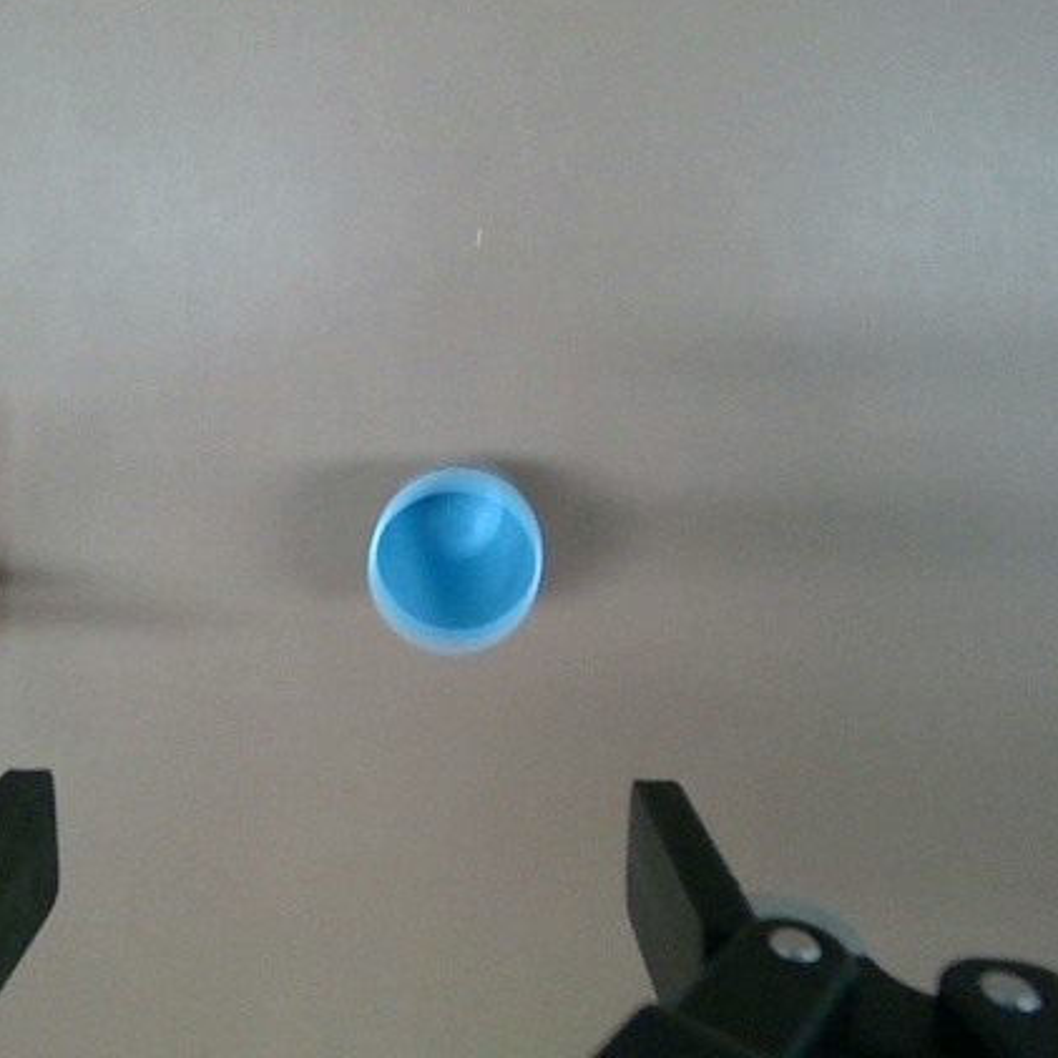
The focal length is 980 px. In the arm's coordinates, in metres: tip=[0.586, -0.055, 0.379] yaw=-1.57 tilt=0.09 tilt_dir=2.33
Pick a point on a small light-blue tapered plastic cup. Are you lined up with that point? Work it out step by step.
Small light-blue tapered plastic cup: at (456, 544)
Where the gripper would land: (430, 476)
Gap right in the picture ≈ 0.014 m
Gap up in the picture ≈ -0.038 m
Picture right, in the arm's axes = (cos(yaw), sin(yaw)) = (cos(-1.57), sin(-1.57)) = (0.001, -1.000)
Picture up, in the arm's axes = (-sin(yaw), cos(yaw)) = (1.000, 0.001)
Move = gap right * picture right + gap up * picture up = 0.014 * (0.001, -1.000) + (-0.038) * (1.000, 0.001) = (-0.038, -0.014) m
Goal = tip + move = (0.586, -0.055) + (-0.038, -0.014) = (0.548, -0.069) m
Distance to move = sqrt((-0.038)^2 + (-0.014)^2) = 0.040 m
Lined up (within 0.02 m)? 0.040 >= 0.02, so no
